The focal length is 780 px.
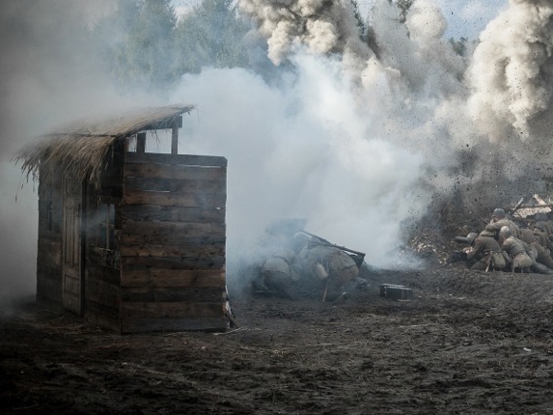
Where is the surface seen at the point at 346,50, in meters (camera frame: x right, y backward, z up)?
(3.11, -34.49, 6.91)

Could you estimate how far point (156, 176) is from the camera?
36.3 feet

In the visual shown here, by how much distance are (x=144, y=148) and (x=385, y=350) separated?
14.8ft

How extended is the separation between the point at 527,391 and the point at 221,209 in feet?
16.5

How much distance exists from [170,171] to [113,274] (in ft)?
5.59

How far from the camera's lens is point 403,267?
69.7ft

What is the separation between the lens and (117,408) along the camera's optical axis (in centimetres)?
696

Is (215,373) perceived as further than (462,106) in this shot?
No

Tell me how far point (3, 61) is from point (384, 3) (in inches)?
1090

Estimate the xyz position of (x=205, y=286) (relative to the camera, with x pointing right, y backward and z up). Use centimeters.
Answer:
(-103, -1126, -113)

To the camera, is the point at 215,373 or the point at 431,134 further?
the point at 431,134

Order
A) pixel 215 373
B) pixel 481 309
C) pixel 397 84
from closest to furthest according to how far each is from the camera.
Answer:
pixel 215 373 < pixel 481 309 < pixel 397 84

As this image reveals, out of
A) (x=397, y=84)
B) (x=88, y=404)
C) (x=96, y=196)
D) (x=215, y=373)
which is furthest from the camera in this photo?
(x=397, y=84)

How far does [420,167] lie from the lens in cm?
2834

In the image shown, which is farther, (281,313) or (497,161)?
(497,161)

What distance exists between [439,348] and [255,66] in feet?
94.8

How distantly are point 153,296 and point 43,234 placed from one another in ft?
13.3

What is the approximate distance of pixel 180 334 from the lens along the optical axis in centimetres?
1096

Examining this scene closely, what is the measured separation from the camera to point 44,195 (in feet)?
46.5

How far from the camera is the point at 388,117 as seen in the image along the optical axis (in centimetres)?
3134

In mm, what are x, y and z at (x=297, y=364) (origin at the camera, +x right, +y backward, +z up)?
(254, -9354, -1874)

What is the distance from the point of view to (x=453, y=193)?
1098 inches

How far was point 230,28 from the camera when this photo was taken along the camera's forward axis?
48426 mm
